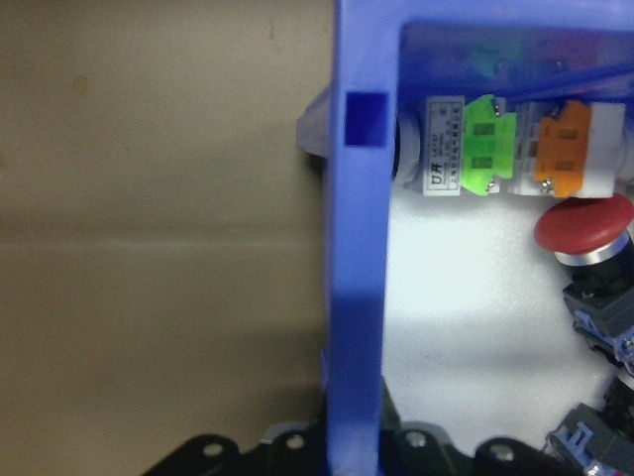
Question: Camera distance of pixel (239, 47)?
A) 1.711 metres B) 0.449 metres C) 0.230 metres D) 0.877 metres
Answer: C) 0.230 metres

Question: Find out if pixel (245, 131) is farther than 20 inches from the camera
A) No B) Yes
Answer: A) No

